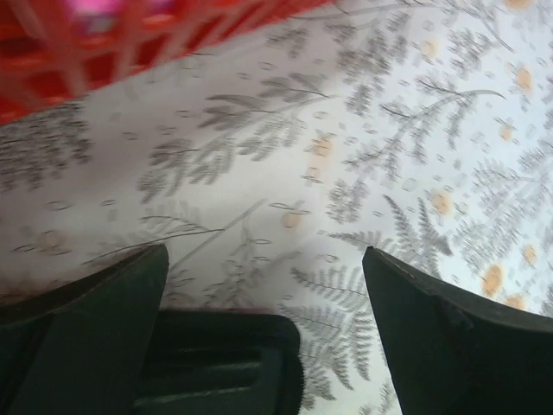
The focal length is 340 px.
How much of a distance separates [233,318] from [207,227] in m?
0.046

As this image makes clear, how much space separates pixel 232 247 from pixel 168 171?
0.047m

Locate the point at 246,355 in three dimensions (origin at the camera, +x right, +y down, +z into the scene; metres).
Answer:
(-0.012, 0.072, 0.168)

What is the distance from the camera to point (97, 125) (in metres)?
0.138

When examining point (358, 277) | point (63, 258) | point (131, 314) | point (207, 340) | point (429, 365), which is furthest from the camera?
point (358, 277)

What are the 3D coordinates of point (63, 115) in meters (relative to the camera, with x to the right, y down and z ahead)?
(-0.082, -0.038, 0.133)

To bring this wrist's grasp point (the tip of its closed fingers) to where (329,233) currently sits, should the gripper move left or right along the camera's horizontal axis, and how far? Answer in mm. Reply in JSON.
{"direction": "right", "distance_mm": 34}

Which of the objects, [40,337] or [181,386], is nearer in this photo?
[40,337]

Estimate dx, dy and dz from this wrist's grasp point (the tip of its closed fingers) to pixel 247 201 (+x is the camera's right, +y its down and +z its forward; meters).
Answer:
(-0.010, -0.023, 0.017)

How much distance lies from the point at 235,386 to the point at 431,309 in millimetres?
118

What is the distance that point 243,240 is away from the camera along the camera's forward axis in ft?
0.549

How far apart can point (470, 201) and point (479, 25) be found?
11.3cm

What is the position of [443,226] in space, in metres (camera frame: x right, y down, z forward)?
(0.114, 0.010, 0.220)

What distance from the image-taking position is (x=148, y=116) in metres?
0.145

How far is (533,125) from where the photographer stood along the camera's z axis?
0.247 meters

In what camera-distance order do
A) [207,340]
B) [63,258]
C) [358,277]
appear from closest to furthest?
1. [63,258]
2. [207,340]
3. [358,277]

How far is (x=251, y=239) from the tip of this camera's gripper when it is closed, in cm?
2.1

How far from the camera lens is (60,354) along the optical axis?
72 millimetres

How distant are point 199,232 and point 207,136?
4.5 centimetres

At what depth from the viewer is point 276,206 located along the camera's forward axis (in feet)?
0.566

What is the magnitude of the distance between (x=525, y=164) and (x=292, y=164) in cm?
19.3

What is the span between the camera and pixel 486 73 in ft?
0.727

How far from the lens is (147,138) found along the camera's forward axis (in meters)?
0.146

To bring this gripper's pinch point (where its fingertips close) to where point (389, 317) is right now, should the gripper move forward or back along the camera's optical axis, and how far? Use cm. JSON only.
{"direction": "back", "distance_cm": 3.1}

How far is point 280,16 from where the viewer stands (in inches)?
6.17

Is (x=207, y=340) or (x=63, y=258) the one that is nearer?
(x=63, y=258)

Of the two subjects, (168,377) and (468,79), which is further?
(468,79)
